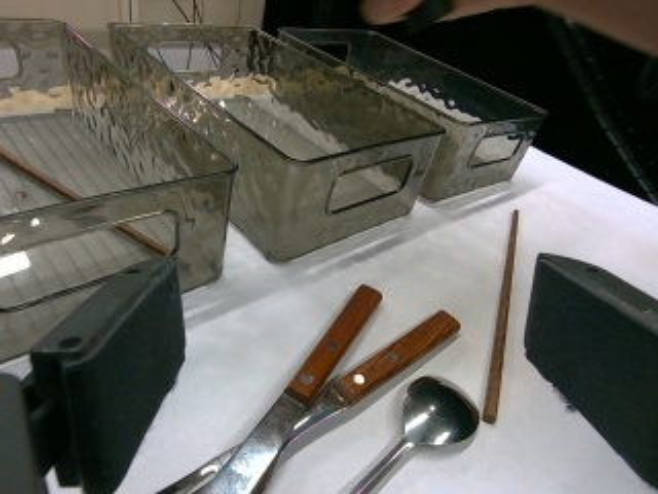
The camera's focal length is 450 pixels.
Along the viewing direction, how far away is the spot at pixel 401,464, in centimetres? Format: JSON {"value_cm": 20.1}
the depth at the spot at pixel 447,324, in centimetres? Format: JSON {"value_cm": 26.7}
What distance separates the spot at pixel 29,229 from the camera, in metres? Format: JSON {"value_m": 0.168}
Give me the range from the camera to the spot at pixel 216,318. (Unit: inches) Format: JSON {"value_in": 9.7}
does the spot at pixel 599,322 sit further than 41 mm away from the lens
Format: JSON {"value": true}
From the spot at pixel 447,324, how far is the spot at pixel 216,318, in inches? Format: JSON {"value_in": 5.3}
